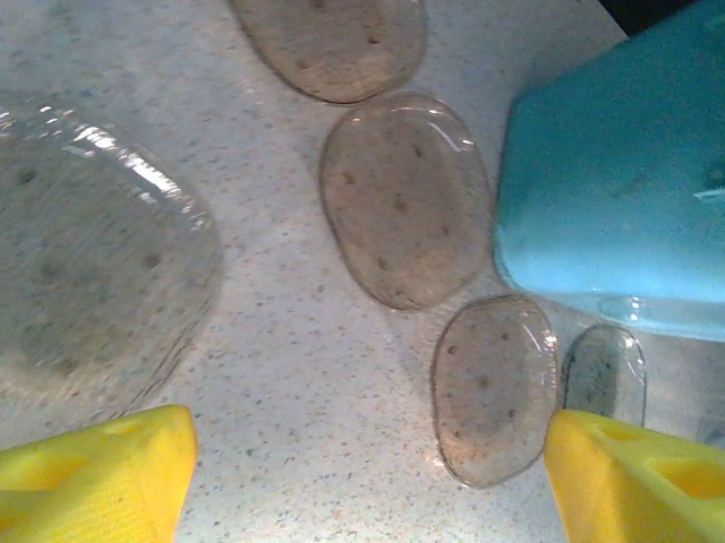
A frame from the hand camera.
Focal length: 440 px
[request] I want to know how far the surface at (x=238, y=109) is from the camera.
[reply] 0.257 metres.
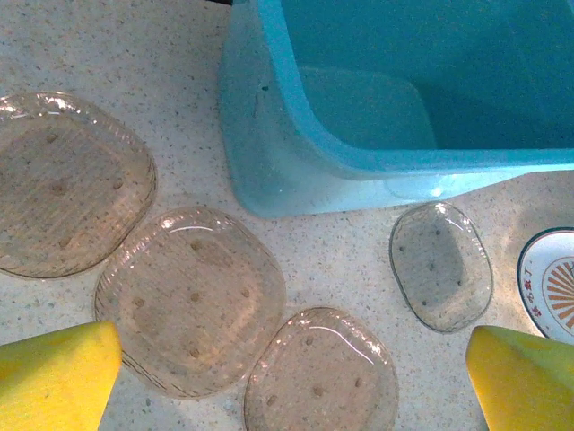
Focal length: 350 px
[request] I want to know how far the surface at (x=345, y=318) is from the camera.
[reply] 0.332 metres.
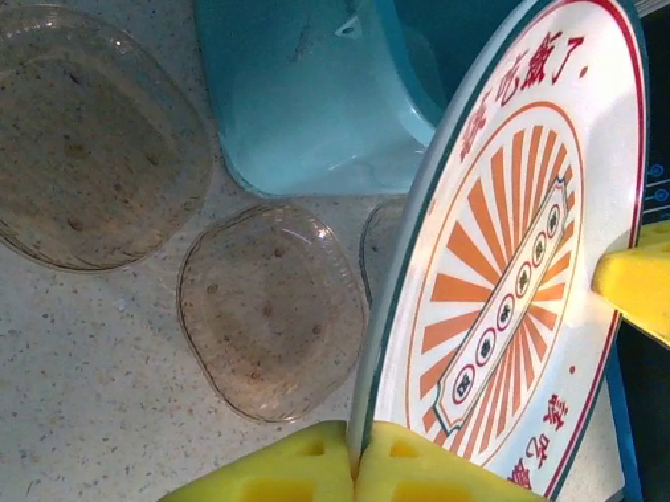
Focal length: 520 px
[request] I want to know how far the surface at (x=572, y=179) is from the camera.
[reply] 0.166 metres.
